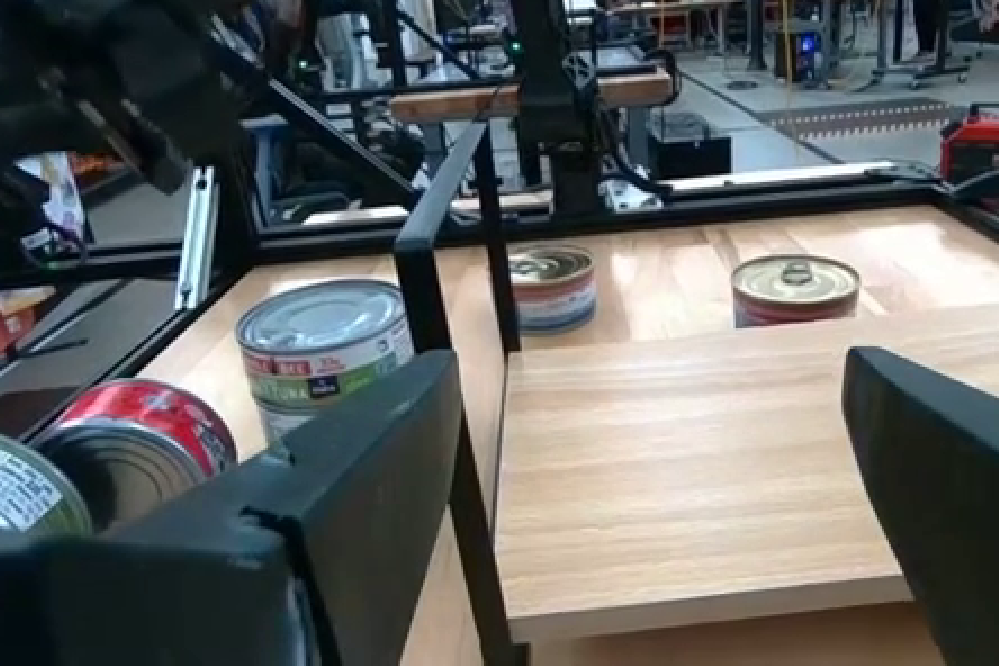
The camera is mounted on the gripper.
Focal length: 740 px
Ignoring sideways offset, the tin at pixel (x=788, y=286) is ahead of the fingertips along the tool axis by 0.357m.
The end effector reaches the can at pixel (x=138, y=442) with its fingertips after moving 0.209m left, 0.134m down and 0.180m forward.
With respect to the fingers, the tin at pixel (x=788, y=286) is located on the right.
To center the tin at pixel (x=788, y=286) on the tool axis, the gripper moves 0.125m right and 0.131m down.
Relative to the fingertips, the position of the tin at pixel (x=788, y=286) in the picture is higher.
